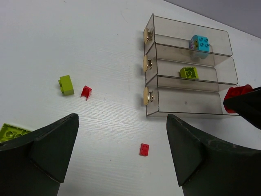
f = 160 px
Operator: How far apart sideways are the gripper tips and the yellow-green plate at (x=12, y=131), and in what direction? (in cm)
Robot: 20.0cm to the left.
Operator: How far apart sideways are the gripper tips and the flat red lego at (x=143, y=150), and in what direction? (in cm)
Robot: 4.0cm to the right.
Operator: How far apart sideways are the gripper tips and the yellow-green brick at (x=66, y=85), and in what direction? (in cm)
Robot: 11.6cm to the left.
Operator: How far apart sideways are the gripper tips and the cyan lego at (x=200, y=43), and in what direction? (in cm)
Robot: 19.7cm to the right.
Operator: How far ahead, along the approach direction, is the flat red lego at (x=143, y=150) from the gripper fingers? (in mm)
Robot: 53mm.
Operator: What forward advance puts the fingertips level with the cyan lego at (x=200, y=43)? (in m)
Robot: 0.306m.
